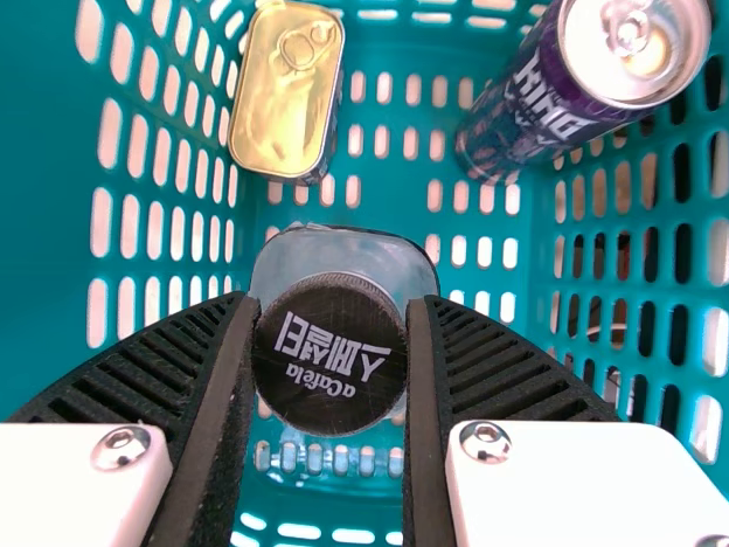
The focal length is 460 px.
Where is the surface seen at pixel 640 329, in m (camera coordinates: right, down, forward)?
(0.128, 0.026, 0.209)

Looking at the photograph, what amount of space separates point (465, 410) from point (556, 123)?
0.476ft

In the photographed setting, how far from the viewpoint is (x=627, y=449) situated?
65mm

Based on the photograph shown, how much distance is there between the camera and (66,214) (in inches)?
5.82

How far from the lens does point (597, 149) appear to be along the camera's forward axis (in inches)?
9.79

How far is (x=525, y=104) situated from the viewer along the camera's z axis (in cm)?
19.1

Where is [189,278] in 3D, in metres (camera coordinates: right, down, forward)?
(-0.090, 0.003, 0.235)

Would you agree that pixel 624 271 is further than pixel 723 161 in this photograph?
Yes

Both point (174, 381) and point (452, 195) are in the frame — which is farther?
point (452, 195)

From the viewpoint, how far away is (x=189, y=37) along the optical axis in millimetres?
216

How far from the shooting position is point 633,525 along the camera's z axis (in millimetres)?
55

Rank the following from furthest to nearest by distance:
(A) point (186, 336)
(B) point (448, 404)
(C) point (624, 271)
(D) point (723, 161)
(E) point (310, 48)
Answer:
(E) point (310, 48) > (C) point (624, 271) > (D) point (723, 161) > (A) point (186, 336) > (B) point (448, 404)

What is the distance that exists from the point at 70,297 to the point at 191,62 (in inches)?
5.15

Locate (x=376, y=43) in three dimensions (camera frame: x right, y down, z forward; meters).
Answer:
(0.008, -0.153, 0.300)

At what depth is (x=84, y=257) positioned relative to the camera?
6.23 inches

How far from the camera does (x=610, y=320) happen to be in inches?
8.97

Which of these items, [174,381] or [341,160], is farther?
[341,160]

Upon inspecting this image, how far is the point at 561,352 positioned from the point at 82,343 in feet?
0.805

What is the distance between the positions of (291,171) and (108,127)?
0.108 m

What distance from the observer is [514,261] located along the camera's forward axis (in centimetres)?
31.1

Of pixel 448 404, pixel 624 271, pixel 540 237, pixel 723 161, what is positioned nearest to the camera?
pixel 448 404

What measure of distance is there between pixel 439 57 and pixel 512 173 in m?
0.099

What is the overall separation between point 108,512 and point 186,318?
5.9cm
